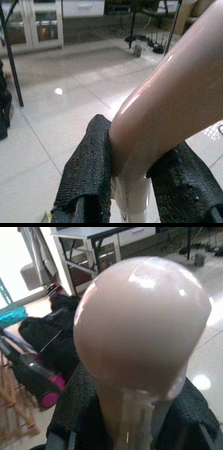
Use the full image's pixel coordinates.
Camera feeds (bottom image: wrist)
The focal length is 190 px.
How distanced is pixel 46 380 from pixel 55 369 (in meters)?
0.07

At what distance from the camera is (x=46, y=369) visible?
93.7cm

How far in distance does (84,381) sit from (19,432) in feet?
3.46

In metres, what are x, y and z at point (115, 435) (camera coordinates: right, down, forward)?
(0.001, 0.031, 0.061)

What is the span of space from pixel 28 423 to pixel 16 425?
156 mm

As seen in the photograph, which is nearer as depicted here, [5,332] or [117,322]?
[117,322]

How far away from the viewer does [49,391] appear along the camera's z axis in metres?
0.96

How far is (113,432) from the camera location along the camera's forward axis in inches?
2.38

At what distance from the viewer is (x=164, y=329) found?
0.173ft

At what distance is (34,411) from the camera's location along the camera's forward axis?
998mm

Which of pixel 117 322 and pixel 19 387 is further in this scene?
pixel 19 387

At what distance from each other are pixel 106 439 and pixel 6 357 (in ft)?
3.09

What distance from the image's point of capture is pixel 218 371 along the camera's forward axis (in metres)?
0.98

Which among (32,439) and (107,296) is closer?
(107,296)

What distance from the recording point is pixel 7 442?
89.1cm

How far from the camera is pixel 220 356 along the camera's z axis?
3.451ft

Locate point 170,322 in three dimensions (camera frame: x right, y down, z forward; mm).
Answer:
(16, -4, 53)

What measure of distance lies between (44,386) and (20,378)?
119 millimetres

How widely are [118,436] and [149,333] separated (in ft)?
0.11

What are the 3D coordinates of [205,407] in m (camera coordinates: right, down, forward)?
(0.036, 0.026, 0.073)

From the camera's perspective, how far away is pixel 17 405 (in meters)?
0.76
